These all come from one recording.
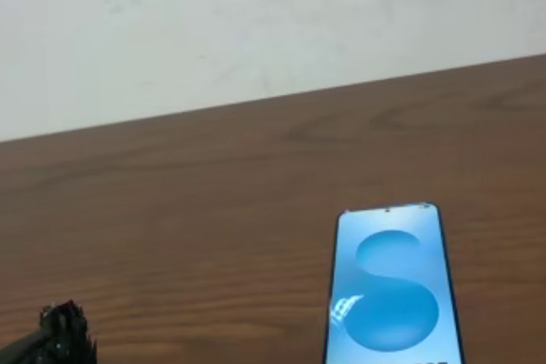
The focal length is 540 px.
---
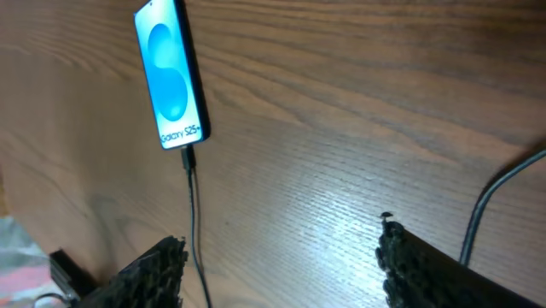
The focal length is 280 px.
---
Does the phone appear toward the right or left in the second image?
Left
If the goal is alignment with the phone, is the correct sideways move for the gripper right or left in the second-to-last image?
Right
